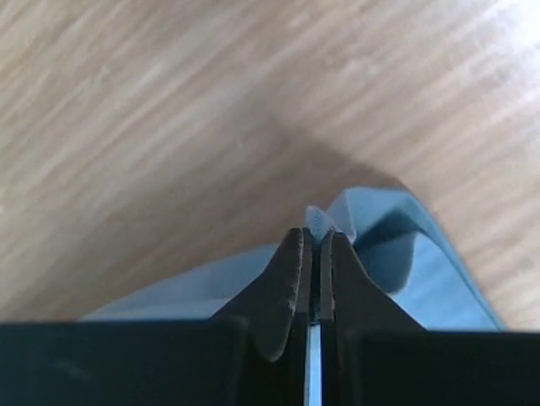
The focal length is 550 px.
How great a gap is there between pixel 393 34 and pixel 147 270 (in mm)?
138

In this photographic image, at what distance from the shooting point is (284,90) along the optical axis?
193 mm

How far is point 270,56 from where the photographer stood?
189 mm

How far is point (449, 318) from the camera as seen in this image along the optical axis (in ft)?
0.691

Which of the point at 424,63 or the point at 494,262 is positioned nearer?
the point at 424,63

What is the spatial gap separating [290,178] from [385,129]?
0.040m

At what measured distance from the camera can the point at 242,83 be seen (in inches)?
7.65

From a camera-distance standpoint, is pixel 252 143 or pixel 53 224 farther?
pixel 53 224

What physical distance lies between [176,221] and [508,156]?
0.130 m

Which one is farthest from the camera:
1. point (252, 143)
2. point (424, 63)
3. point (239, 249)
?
point (239, 249)

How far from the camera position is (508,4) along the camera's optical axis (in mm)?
169

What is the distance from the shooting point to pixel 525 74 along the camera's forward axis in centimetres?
17.9

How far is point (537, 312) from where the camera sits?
22.1 cm

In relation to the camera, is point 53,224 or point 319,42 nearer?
point 319,42

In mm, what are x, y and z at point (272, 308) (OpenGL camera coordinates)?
(0, -17, -91)

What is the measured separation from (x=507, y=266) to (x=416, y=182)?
54 mm

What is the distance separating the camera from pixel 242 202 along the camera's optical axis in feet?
0.708

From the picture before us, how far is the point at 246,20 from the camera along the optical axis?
0.604 feet

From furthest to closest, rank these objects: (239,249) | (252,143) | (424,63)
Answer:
(239,249) → (252,143) → (424,63)

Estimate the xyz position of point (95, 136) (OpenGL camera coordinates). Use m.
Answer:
(-0.065, 0.025, -0.212)

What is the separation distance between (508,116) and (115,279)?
0.171m

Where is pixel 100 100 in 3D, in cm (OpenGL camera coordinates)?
(-6.1, 3.8, -20.5)

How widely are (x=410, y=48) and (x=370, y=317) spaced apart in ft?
0.400
